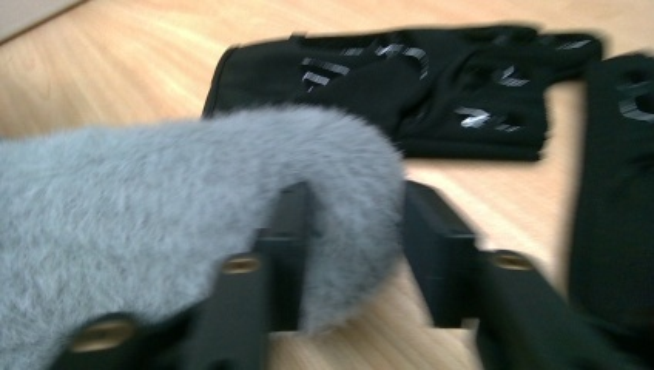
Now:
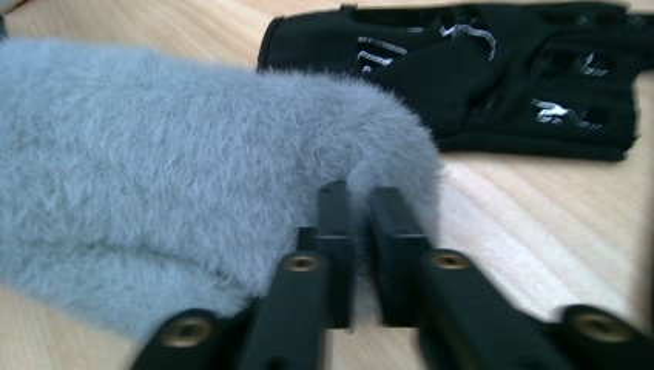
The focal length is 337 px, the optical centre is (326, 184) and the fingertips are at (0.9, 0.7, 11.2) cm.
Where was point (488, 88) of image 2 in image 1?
[419, 100]
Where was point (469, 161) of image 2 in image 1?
[406, 166]
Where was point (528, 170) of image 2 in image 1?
[458, 172]
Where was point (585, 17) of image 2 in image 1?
[504, 36]
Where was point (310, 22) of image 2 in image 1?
[261, 49]
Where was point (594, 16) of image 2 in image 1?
[510, 35]
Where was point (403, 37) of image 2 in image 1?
[344, 57]
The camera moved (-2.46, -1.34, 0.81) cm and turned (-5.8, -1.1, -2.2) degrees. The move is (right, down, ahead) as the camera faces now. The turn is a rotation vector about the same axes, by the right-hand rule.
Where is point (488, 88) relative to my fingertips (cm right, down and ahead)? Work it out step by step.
Match in image 1: (419, 100)
Lens distortion: small
Corrected for the turn = (419, 100) rotated by (5.8, 1.1, 2.2) degrees = (433, 66)
Parallax in x = 433 - 488 = -55 px
Pixels from centre = 433 - 326 = 107 px
Depth = (focal length * move right - pixels from centre * move ahead) / parallax = (337 * (-2.46) - 107 * 0.81) / (-55) = (-829.02 - 86.67) / (-55) = -915.69 / (-55) = 16.6 cm
Right of the camera = (x - centre x) * depth / focal length = (488 - 326) * 16.6 / 337 = 8.0 cm
Down from the camera = (y - centre y) * depth / focal length = (88 - 184) * 16.6 / 337 = -4.7 cm
From the fingertips = (right, down, depth) - fingertips = (8.0, -4.7, 16.6) - (0.9, 0.7, 11.2) = (7.1, -5.4, 5.4) cm
Is that point where the fingertips would close? no
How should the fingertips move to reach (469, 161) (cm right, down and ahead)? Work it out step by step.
Match in image 1: (406, 166)
Lens distortion: small
Corrected for the turn = (406, 166) rotated by (5.8, 1.1, 2.2) degrees = (415, 135)
Parallax in x = 415 - 469 = -54 px
Pixels from centre = 415 - 326 = 89 px
Depth = (focal length * move right - pixels from centre * move ahead) / parallax = (337 * (-2.46) - 89 * 0.81) / (-54) = (-829.02 - 72.09) / (-54) = -901.11 / (-54) = 16.7 cm
Right of the camera = (x - centre x) * depth / focal length = (469 - 326) * 16.7 / 337 = 7.1 cm
Down from the camera = (y - centre y) * depth / focal length = (161 - 184) * 16.7 / 337 = -1.1 cm
From the fingertips = (right, down, depth) - fingertips = (7.1, -1.1, 16.7) - (0.9, 0.7, 11.2) = (6.2, -1.8, 5.5) cm
Is that point where the fingertips would close? no
